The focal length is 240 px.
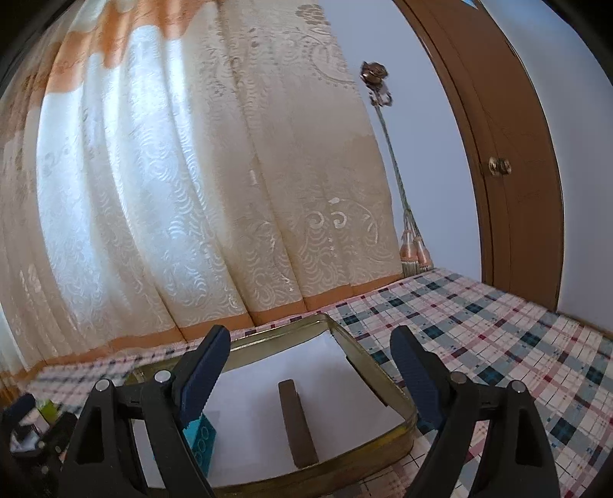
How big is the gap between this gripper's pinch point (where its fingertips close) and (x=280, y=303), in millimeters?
294

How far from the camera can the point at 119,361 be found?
35.1cm

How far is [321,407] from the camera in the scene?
0.654 ft

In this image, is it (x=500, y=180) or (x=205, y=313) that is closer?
(x=205, y=313)

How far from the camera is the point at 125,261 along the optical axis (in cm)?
32.8

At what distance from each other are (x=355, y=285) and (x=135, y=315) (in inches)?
17.45

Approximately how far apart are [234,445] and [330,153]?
0.412m

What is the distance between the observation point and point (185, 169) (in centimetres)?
32.3

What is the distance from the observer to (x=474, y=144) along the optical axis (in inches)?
19.44

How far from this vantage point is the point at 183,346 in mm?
381

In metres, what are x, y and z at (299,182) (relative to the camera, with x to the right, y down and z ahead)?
(-0.016, -0.129, 0.359)

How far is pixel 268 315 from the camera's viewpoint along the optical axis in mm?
419

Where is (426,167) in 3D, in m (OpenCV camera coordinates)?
(0.275, -0.226, 0.472)

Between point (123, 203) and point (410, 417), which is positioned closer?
point (410, 417)

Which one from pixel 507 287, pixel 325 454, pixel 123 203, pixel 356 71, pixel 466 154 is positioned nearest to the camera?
pixel 325 454

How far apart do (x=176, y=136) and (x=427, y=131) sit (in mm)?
547

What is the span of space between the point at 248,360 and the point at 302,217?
233 mm

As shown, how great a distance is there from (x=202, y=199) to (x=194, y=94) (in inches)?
8.13

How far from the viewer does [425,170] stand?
47.3cm

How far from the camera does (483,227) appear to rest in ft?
1.791

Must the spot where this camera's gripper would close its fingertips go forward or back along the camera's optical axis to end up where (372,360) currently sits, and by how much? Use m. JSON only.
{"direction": "forward", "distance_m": 0.053}

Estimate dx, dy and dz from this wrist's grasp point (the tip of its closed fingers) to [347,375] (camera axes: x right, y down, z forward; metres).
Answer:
(0.041, 0.085, 0.105)

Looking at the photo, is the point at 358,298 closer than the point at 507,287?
Yes

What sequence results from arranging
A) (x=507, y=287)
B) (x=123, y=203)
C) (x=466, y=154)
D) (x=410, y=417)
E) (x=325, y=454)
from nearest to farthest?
(x=410, y=417) → (x=325, y=454) → (x=123, y=203) → (x=466, y=154) → (x=507, y=287)

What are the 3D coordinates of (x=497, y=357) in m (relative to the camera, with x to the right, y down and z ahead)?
(0.205, 0.101, 0.180)

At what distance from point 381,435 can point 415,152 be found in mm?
541

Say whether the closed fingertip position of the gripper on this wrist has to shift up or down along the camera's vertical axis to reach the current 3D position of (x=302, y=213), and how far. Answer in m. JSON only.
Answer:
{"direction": "up", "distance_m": 0.118}
